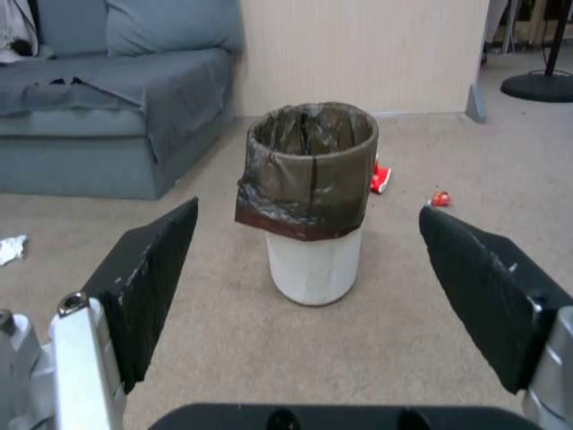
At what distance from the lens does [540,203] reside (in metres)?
0.831

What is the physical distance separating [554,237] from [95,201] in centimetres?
137.5

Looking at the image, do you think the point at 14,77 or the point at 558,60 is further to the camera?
the point at 558,60

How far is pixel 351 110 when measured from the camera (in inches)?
24.28

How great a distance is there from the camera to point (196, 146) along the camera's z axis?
1162 millimetres

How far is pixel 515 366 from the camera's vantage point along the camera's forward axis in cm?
7.7

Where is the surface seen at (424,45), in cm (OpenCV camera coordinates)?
(65.4, -60.1, 135.4)

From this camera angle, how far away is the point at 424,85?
1.415 m

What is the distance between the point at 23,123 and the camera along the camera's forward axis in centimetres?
94.3

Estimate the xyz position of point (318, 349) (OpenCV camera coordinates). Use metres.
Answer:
(0.060, 0.183, 0.531)

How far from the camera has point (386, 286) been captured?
2.080 ft

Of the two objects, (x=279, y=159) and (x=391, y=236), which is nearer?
(x=279, y=159)

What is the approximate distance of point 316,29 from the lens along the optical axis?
1.409 meters

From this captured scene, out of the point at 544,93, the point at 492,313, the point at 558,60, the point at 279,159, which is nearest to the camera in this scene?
the point at 492,313

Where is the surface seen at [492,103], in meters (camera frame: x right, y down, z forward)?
(1.115, -0.456, 1.552)

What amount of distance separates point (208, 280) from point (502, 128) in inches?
52.80

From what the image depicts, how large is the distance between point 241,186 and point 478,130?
1.223 m

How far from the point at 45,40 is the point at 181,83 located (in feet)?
3.613

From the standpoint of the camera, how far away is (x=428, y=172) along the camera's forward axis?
100.8cm

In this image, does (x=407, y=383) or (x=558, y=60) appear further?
(x=558, y=60)

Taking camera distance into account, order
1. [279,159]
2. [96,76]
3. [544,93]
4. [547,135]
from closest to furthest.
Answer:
[279,159]
[96,76]
[547,135]
[544,93]

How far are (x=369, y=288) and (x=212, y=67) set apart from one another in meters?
0.966

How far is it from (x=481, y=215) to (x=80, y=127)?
1.218 meters
